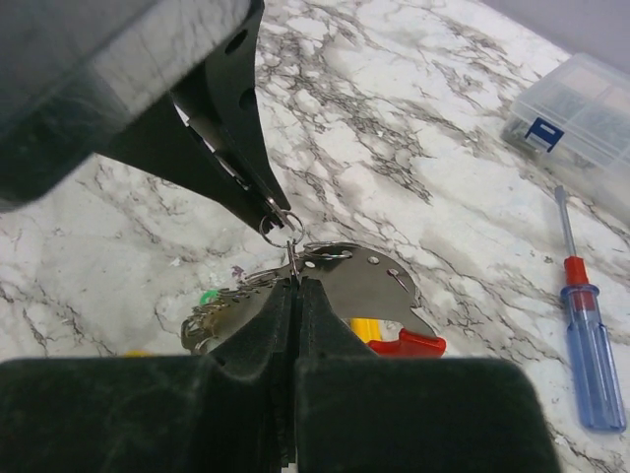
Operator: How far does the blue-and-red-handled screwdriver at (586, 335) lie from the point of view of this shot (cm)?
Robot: Approximately 25.7 centimetres.
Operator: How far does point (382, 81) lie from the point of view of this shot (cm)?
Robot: Approximately 42.5 centimetres.
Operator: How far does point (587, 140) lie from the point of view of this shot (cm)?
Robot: Approximately 32.8 centimetres.
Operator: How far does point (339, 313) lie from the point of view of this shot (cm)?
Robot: Approximately 16.8 centimetres.
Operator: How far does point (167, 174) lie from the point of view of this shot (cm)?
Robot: Approximately 12.1 centimetres.
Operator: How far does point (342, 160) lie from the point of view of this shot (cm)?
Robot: Approximately 35.4 centimetres.
